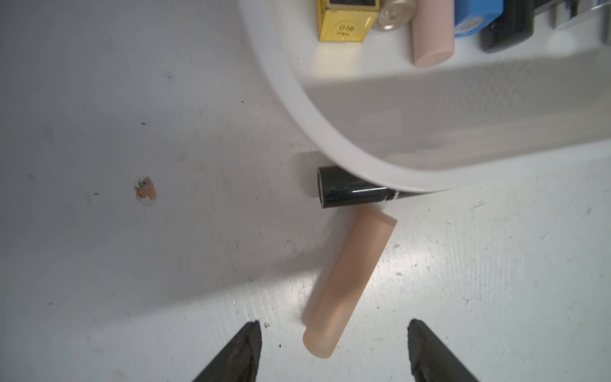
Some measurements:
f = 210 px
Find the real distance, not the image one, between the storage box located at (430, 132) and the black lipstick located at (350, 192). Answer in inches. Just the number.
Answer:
2.6
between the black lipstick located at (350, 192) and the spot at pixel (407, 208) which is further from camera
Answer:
spot at pixel (407, 208)
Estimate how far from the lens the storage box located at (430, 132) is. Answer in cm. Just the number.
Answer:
13.0
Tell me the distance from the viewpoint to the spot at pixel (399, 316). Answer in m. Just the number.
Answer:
0.152
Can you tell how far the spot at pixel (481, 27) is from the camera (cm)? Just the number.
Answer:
11.6
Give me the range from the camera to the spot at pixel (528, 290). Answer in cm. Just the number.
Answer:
16.8
